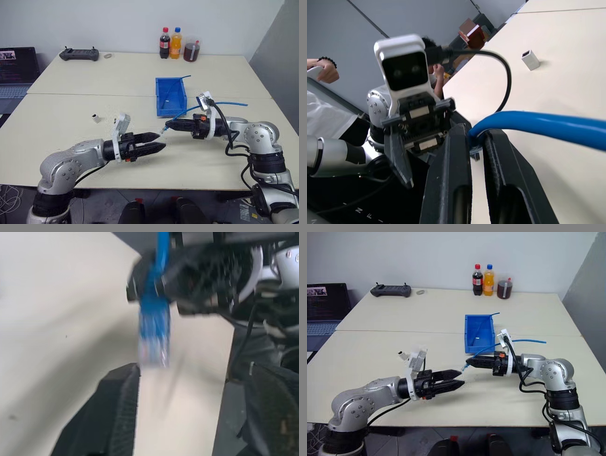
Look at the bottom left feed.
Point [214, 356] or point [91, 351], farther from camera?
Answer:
Point [214, 356].
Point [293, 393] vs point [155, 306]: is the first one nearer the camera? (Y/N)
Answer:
Y.
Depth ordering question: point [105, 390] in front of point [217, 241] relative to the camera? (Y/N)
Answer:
Y.
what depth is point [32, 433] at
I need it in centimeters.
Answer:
23.3 centimetres.
